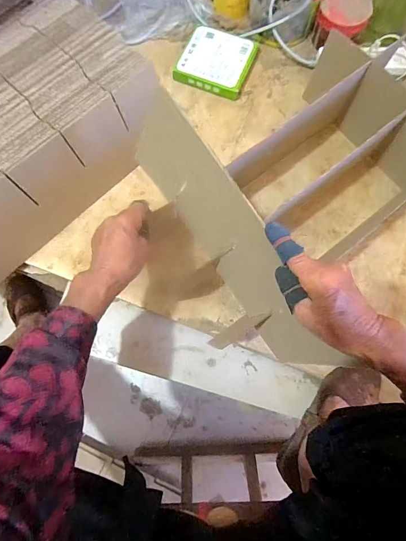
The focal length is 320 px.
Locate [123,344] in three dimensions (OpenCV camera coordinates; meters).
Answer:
(-0.139, 0.130, 0.563)

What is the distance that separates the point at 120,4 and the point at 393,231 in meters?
0.715

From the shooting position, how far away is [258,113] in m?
0.678

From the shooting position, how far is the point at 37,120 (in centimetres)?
48.5

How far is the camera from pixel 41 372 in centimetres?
30.8

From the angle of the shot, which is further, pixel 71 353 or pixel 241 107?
pixel 241 107

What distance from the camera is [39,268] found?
597 mm

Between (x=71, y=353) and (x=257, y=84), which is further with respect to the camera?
(x=257, y=84)

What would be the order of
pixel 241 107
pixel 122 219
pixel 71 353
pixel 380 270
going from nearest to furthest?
pixel 71 353 → pixel 122 219 → pixel 380 270 → pixel 241 107

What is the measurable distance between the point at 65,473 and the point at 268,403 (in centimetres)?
34.6

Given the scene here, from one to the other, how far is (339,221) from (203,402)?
19.68 inches

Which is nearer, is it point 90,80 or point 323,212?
point 90,80

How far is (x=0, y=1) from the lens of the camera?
1.795 feet

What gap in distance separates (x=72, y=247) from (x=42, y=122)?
211mm

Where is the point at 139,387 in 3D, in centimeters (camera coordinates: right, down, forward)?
(-15.1, 27.9, 76.2)

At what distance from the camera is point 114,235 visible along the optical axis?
38.9cm

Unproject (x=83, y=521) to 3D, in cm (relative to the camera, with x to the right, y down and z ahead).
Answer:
(-13.8, 29.2, 37.1)

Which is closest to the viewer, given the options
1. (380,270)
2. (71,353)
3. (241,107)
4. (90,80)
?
(71,353)

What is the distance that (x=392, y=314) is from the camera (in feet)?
1.813

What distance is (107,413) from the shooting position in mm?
777

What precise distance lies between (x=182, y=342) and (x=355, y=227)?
0.380 m

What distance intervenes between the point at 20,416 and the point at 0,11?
0.664 metres

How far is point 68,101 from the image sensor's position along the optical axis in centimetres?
49.5
